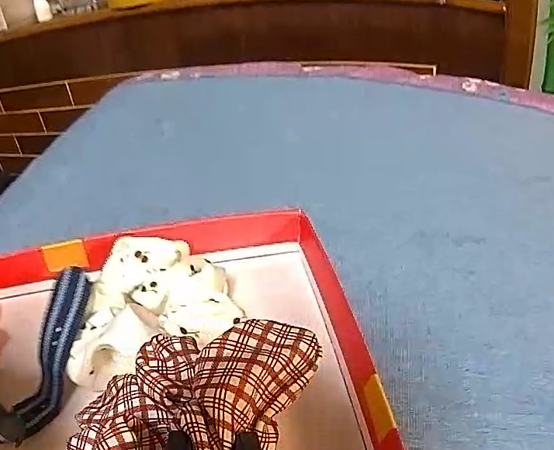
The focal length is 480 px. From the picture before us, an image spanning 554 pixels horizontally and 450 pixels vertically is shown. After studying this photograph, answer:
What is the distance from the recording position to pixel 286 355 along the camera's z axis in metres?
0.13

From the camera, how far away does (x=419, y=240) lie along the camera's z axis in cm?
29.0

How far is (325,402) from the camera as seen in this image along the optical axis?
0.20 meters

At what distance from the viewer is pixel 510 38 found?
0.61m

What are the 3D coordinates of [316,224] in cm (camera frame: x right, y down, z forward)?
(2.5, -0.1, 30.5)

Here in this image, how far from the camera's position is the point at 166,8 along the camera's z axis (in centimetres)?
64.6

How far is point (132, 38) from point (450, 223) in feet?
1.93

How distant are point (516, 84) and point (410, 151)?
0.42 m

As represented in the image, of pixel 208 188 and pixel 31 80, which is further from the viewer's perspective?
pixel 31 80

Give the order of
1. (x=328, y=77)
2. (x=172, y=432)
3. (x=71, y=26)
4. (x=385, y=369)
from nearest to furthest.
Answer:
1. (x=172, y=432)
2. (x=385, y=369)
3. (x=328, y=77)
4. (x=71, y=26)

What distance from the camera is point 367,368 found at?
183 mm

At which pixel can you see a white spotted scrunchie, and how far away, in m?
(161, 282), 0.210 m

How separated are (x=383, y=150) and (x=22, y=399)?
0.32m

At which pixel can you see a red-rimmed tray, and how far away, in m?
(340, 298), 0.218 m

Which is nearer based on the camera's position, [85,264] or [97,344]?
[97,344]

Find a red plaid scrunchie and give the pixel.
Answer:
(208, 383)

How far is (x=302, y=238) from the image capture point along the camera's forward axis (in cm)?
26.7

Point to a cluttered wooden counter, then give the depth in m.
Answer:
[216,3], 0.641 m

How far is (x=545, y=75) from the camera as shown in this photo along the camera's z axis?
0.76 m

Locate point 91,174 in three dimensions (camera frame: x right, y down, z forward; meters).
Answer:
(-0.154, -0.046, 0.380)

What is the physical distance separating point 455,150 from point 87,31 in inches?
23.47
